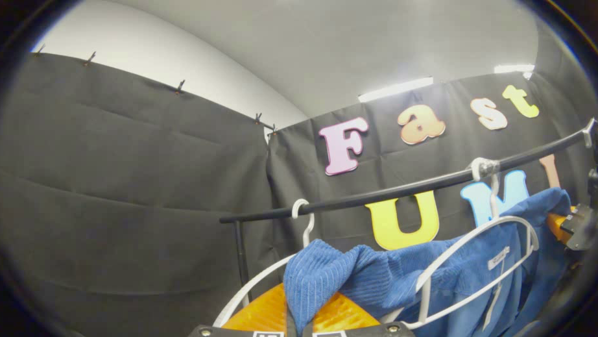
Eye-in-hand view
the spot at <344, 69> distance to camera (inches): 85.4
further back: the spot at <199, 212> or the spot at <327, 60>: spot at <327, 60>
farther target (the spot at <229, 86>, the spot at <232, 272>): spot at <229, 86>
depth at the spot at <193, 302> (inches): 23.9
